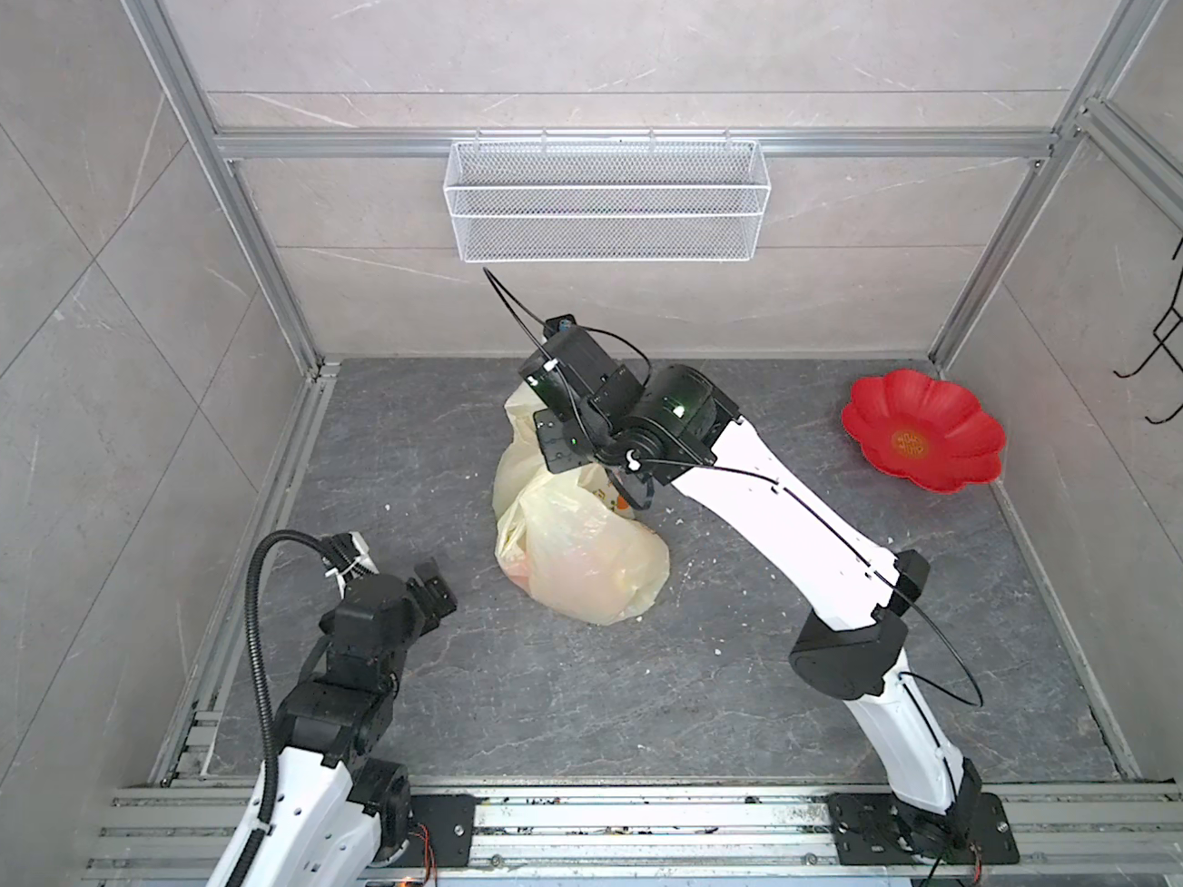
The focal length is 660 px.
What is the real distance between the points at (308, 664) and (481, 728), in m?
0.296
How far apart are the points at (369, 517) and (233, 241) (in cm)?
47.2
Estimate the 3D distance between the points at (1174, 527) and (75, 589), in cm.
127.2
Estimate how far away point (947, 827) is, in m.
0.638
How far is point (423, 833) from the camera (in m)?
0.744
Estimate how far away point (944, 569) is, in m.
0.964
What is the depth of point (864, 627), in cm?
50.2
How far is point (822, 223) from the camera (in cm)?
105.2
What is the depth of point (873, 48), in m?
0.851
